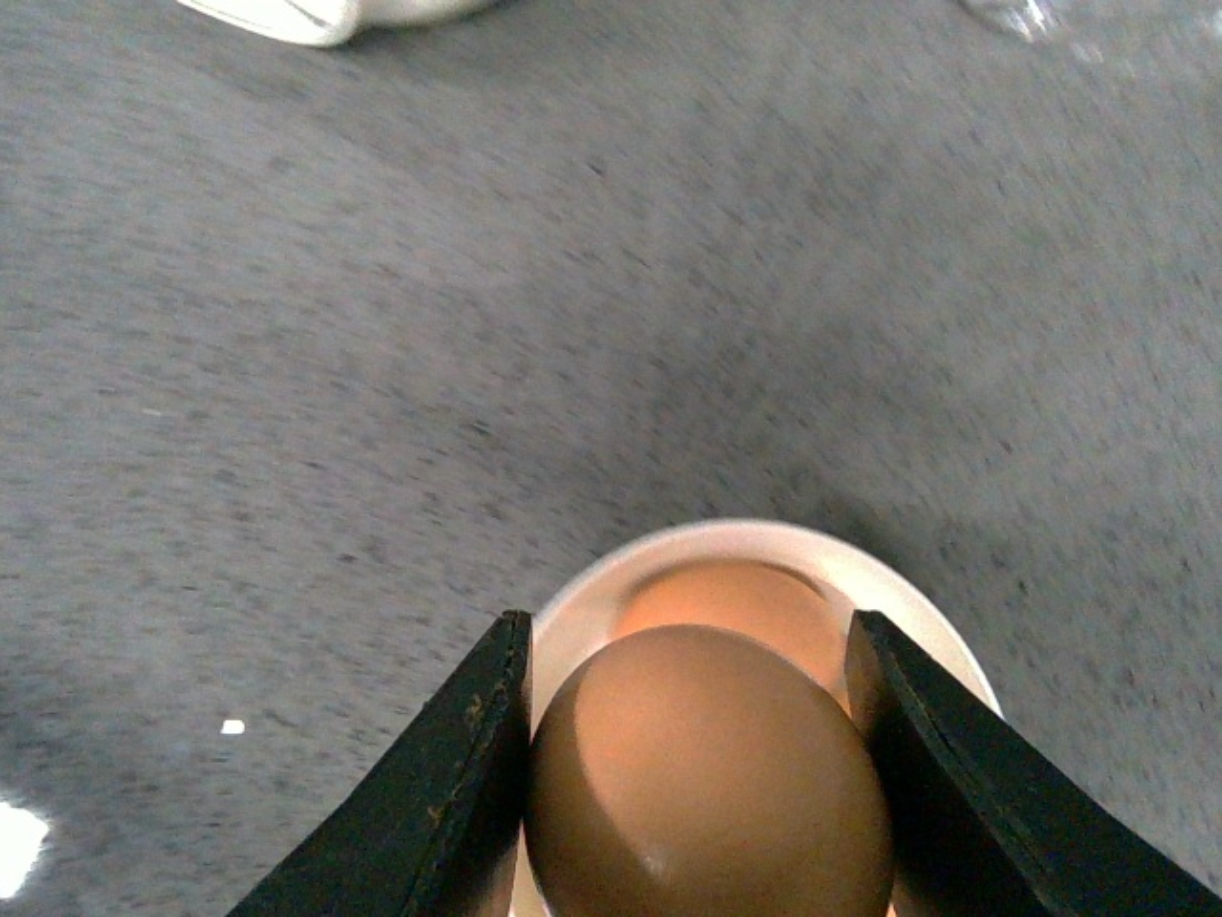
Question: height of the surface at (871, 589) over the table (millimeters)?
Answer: 41

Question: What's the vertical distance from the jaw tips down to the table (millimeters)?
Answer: 118

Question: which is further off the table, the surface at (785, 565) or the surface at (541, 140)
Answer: surface at (785, 565)

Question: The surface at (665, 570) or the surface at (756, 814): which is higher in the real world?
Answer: surface at (756, 814)

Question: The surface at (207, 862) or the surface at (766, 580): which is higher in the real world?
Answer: surface at (766, 580)

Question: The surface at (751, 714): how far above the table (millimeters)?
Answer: 135

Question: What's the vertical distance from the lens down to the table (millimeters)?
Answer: 221

